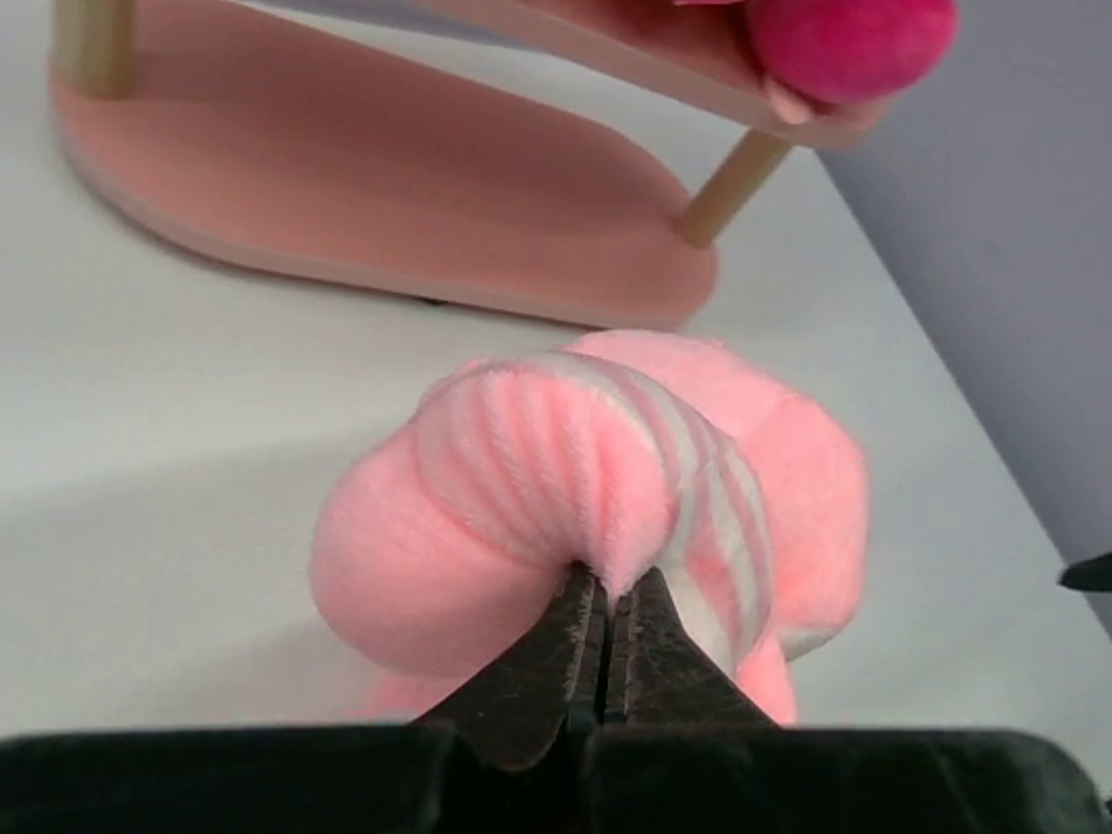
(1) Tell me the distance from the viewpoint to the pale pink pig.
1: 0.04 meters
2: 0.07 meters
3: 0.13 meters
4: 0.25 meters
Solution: 3
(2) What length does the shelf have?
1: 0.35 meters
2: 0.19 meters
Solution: 1
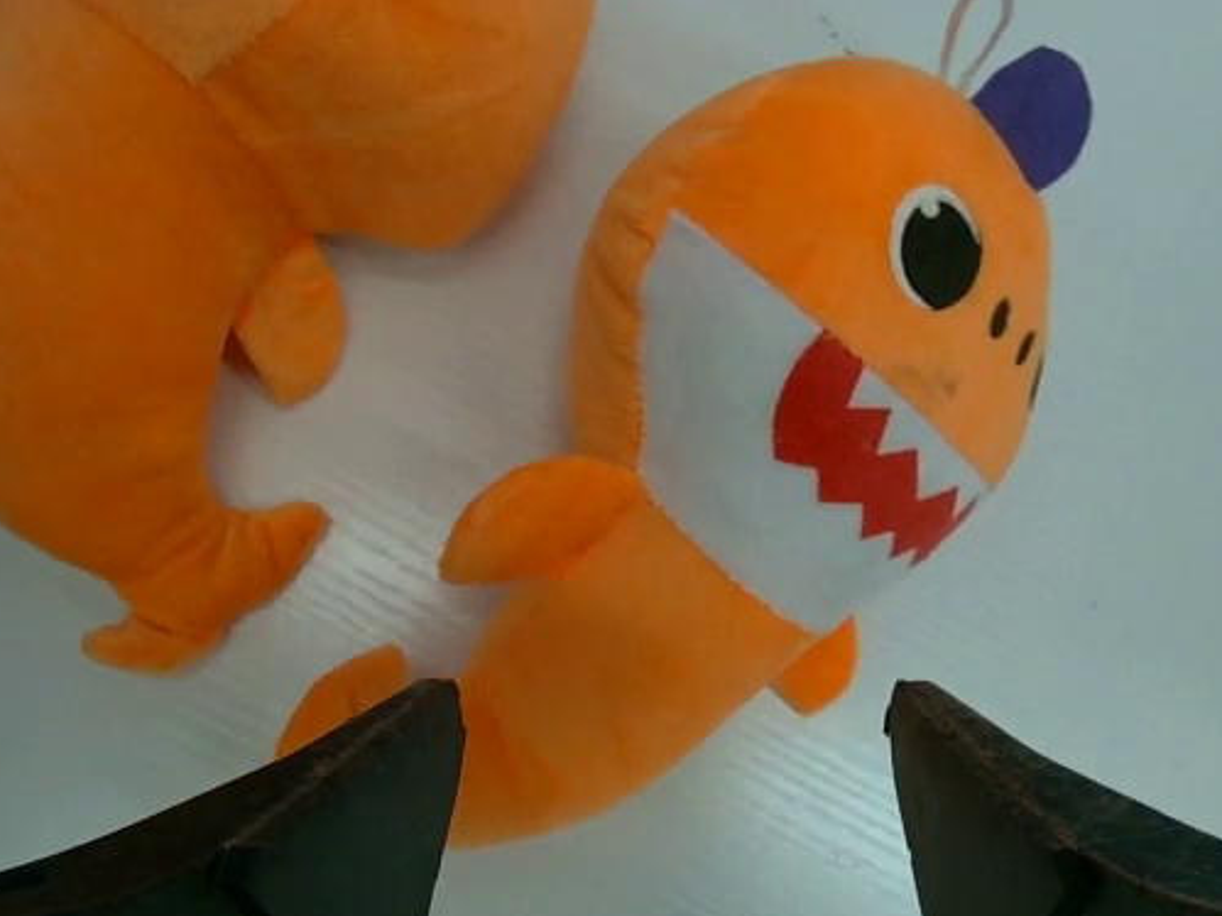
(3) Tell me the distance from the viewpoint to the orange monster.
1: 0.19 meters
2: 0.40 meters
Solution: 1
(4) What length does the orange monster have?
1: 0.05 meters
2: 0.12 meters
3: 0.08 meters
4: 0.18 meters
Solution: 4
